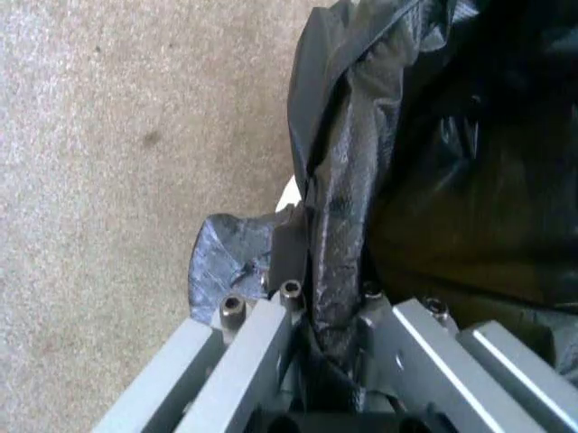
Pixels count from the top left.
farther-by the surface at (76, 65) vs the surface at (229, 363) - 10 in
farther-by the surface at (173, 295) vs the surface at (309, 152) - 9 in
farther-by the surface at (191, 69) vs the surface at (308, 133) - 9 in
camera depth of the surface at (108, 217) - 12 in
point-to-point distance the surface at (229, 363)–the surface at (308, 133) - 3 in
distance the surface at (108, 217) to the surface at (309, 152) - 11 in
